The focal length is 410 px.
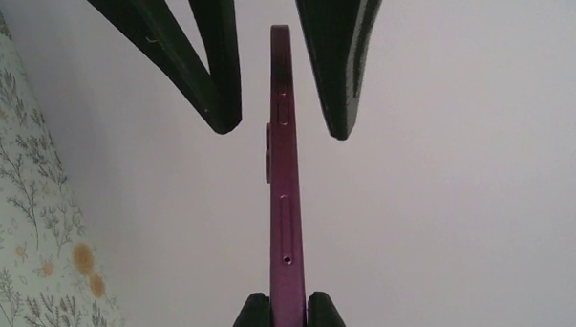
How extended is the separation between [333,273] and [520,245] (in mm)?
234

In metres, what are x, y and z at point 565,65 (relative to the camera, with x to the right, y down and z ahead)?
(0.312, -0.110, 0.463)

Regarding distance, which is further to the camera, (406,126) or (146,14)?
(406,126)

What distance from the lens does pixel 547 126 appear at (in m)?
0.477

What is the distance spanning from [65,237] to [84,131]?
13.3 cm

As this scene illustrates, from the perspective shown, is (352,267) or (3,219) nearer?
(3,219)

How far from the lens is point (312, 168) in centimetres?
50.7

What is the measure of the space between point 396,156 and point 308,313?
0.437 m

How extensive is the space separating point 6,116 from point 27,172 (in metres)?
0.065

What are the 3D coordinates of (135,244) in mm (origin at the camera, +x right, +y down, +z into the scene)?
(-202, 106, 536)

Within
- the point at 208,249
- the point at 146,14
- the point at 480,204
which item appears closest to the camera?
the point at 146,14

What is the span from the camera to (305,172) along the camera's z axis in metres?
0.507

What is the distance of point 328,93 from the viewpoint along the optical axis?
0.127 m

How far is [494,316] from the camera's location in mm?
524

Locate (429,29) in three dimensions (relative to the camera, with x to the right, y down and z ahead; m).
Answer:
(0.160, -0.152, 0.467)

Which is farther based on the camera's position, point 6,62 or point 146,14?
point 6,62

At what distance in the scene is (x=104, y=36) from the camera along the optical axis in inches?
19.57

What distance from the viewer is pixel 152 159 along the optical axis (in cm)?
51.8

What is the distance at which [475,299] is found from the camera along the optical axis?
0.523 metres

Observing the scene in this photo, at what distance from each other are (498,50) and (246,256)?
39.0 centimetres

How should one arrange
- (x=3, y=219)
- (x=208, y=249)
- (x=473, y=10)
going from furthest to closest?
1. (x=208, y=249)
2. (x=473, y=10)
3. (x=3, y=219)

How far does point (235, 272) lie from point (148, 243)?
120 millimetres

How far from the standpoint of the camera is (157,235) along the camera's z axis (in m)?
0.533
